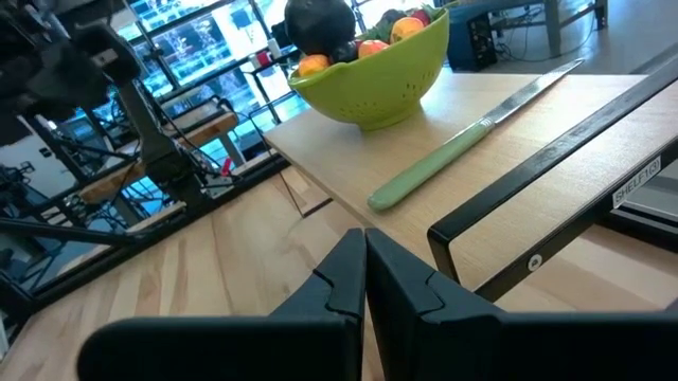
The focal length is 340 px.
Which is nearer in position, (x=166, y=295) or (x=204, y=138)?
(x=166, y=295)

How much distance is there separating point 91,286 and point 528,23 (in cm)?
341.9

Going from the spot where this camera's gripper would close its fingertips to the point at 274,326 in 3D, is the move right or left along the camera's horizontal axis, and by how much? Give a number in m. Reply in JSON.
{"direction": "left", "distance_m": 0.017}

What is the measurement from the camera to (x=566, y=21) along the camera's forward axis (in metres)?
2.738

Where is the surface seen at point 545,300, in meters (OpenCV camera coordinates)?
(0.168, 0.090, 0.275)

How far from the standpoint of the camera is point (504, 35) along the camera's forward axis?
323.5 centimetres

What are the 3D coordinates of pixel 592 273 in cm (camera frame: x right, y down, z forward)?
(20.8, 6.9, 27.6)

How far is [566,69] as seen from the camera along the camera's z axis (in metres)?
0.266

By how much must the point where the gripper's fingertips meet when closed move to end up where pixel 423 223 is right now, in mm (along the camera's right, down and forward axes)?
(35, 0, 72)

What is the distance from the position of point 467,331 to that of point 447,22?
0.285 meters

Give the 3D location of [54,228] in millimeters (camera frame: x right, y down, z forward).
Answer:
(-518, 72, 624)

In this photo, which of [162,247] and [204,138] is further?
[204,138]

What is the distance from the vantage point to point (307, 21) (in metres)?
0.273

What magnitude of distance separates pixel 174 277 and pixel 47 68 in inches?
13.24

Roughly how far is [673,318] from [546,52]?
354.6cm

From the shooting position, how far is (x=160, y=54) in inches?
149.93

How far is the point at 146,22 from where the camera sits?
12.678 ft

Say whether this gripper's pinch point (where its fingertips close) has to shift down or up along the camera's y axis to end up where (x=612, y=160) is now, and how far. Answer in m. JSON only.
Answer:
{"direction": "up", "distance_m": 0.032}

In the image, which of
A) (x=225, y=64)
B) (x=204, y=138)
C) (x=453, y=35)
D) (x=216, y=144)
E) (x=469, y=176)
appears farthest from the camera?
(x=225, y=64)

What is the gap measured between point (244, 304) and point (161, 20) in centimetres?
446.2

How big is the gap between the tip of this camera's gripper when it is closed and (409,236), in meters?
0.073

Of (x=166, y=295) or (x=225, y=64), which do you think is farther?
(x=225, y=64)

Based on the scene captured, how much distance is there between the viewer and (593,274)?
0.275m

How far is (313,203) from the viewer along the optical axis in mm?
567

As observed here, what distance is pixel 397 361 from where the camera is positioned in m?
0.077

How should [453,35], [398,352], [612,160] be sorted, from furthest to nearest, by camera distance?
1. [453,35]
2. [612,160]
3. [398,352]

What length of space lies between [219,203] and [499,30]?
3.370m
